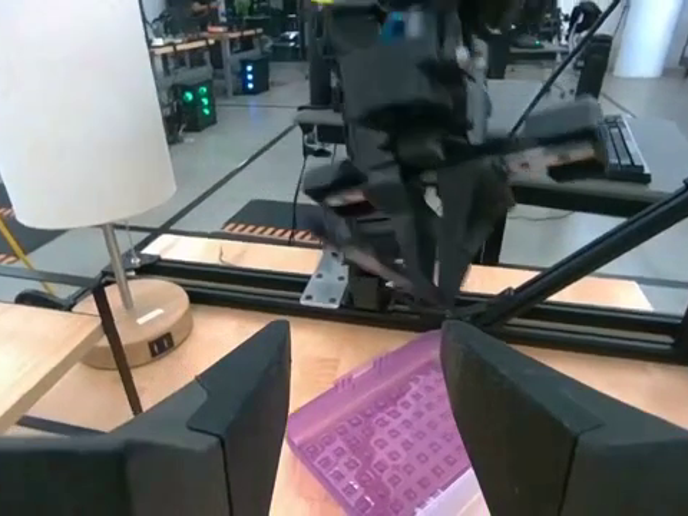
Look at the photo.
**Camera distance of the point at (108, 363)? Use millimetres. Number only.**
498

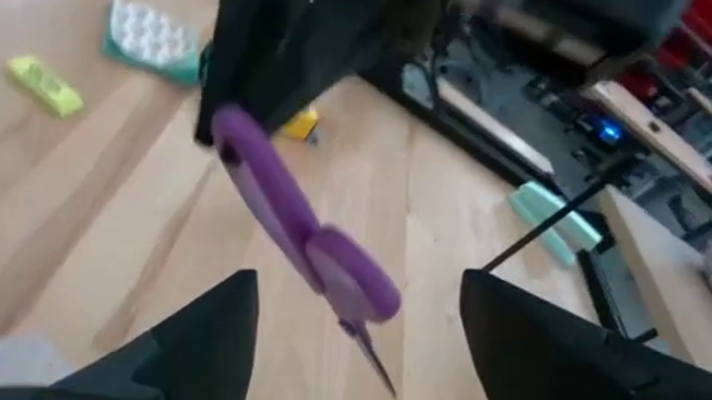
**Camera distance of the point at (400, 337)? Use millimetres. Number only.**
374

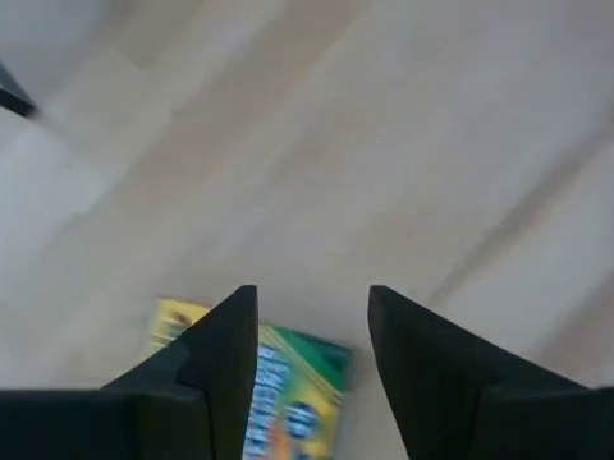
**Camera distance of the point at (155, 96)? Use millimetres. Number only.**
262

